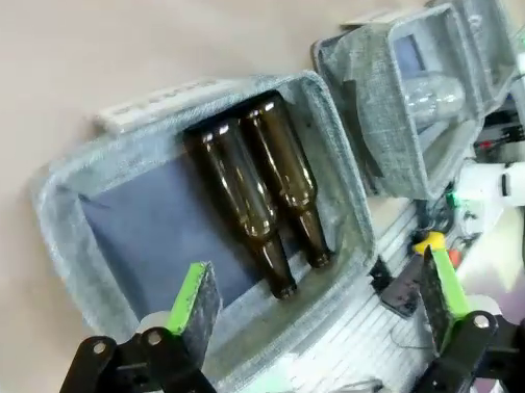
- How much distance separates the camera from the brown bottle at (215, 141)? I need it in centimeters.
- about 32.2cm
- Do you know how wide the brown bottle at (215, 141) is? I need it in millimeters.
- about 47mm
